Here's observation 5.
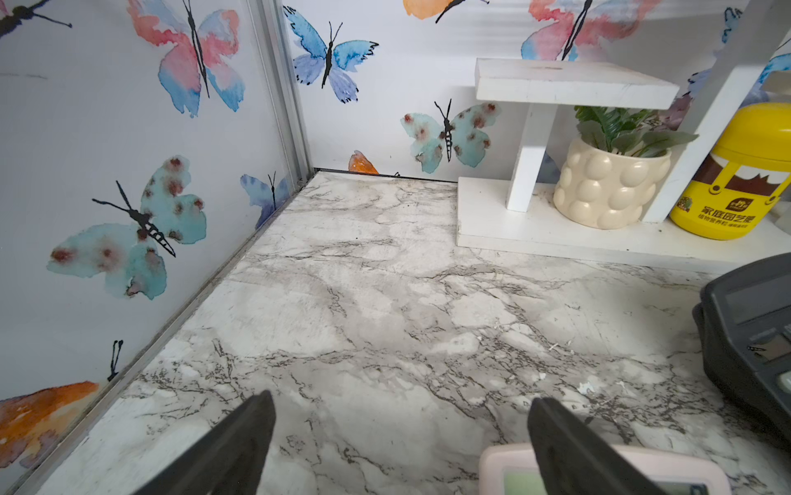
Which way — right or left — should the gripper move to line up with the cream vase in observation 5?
right
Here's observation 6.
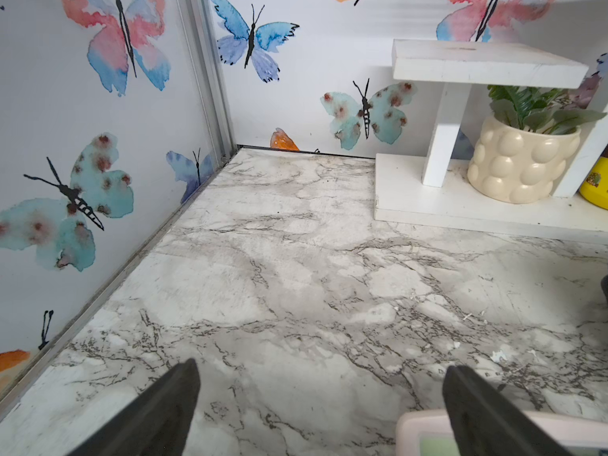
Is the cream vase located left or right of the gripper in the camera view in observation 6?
right
